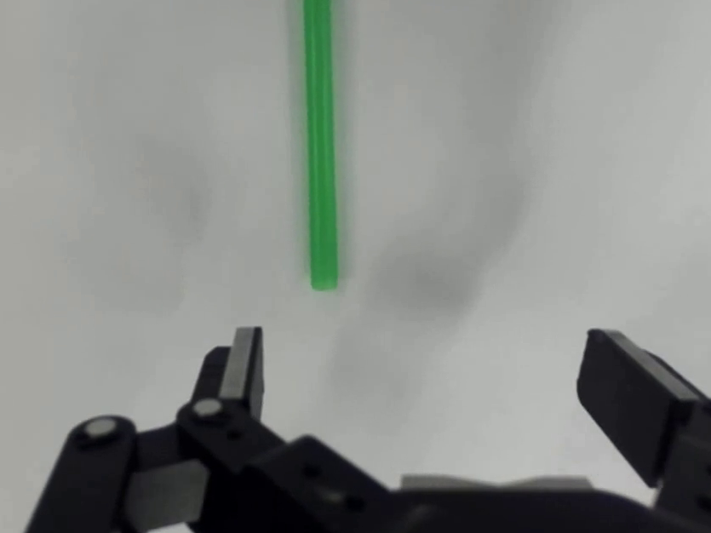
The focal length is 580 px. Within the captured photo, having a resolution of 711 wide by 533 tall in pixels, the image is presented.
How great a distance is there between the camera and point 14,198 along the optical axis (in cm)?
17.0

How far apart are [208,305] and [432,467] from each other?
0.099 m

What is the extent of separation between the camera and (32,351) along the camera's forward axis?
0.187 meters

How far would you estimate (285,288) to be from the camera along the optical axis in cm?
18.5

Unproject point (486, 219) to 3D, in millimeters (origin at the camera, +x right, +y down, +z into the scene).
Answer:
(39, -14, 181)

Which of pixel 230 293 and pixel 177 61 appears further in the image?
pixel 230 293

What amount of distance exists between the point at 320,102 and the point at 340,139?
0.012m

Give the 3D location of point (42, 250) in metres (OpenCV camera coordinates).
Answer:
(-0.099, -0.005, 0.176)

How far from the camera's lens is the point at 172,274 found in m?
0.181

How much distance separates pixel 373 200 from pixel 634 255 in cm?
8.2

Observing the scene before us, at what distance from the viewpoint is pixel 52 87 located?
0.526ft

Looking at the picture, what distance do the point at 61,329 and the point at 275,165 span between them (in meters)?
0.090

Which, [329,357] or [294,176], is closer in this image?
[294,176]

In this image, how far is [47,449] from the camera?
0.659 ft

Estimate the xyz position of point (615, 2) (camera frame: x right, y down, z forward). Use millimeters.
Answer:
(68, -70, 162)

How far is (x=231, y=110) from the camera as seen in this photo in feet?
0.542

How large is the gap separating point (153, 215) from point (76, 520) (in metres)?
0.110

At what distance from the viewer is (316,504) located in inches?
3.22

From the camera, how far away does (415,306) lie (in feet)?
0.622

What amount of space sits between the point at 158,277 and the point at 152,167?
0.035 meters

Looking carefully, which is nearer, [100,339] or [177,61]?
[177,61]
